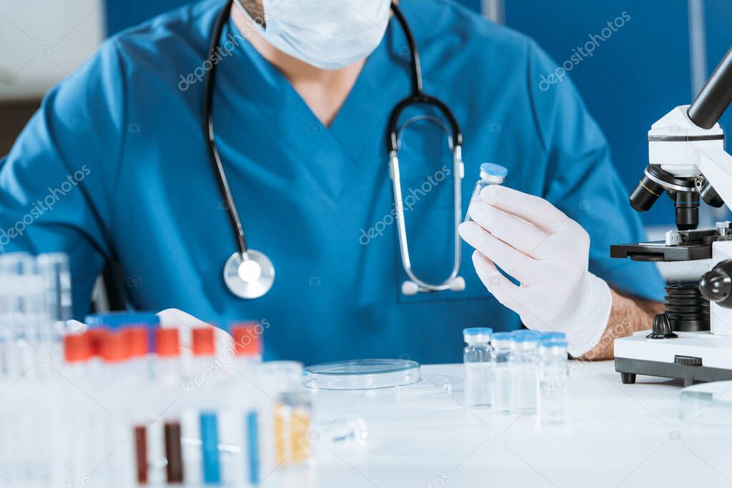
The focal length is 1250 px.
Between the empty glass vial @ [501, 374] and pixel [66, 145], the nearer to the camera turns out to be the empty glass vial @ [501, 374].
The distance from the camera to pixel [159, 15] exceeds that to the white latex glove @ [537, 266] by 0.283 m.
The camera is separated from the small glass bottle @ [287, 412] by 0.764 m.
The z-distance from the camera to the petri dish @ [362, 374] is 1.015 m.
The camera sees the vial with blue cap @ [552, 381] at a depth of 0.900 m.
From where the picture was taken, pixel [49, 130] is about 1.249 m away.
Straight-line distance, the small glass bottle @ [287, 412] to the vial with blue cap @ [552, 381]: 0.228 m.
